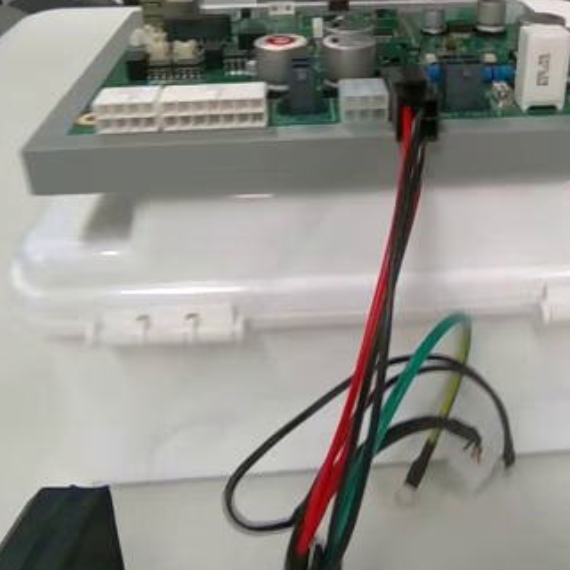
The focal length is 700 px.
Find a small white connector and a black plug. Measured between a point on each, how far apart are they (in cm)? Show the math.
Small white connector: pixel (364, 102), depth ≈ 21.8 cm
Black plug: pixel (419, 102), depth ≈ 21.2 cm
Difference in the image plane ≈ 1.7 cm
Depth difference = 21.8 - 21.2 = 0.6 cm
Straight-line distance = √(difference in the image plane² + depth difference²) = √(1.7² + 0.6²) = 1.8 cm
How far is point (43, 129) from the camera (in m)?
0.22
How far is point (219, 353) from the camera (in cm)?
24.8
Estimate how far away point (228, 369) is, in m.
0.25
